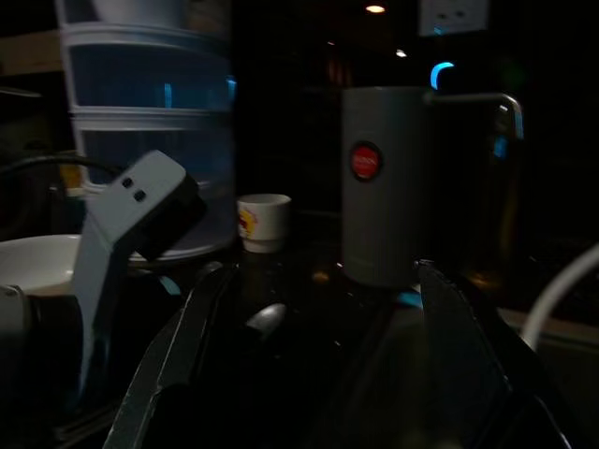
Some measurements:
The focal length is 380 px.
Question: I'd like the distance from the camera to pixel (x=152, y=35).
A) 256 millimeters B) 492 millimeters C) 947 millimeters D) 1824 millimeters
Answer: B)

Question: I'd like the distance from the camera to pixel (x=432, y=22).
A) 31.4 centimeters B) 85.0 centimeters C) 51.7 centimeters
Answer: C)

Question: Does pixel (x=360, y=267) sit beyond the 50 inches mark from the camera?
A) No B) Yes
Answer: A)

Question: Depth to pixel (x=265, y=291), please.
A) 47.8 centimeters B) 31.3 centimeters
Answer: A)

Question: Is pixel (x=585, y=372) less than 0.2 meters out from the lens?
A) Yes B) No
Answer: B)

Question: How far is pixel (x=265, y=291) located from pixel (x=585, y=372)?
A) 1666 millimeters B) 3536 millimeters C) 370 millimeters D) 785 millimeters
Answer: C)

